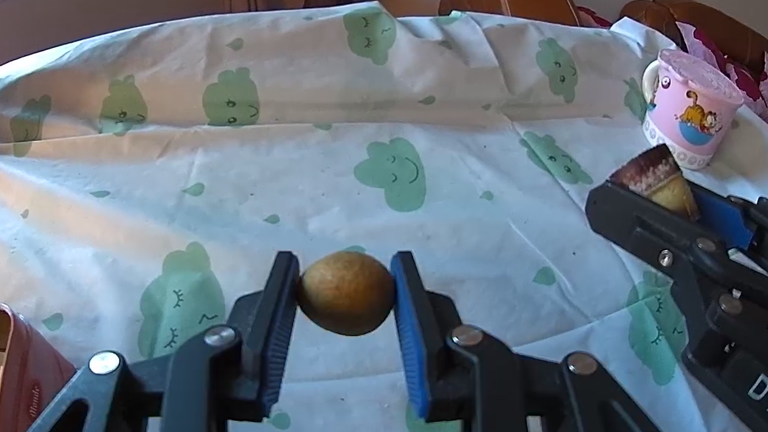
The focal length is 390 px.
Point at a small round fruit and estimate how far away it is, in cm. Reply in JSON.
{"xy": [346, 293], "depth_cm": 9.9}
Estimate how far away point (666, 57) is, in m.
0.249
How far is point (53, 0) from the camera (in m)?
0.916
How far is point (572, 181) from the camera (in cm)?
23.2
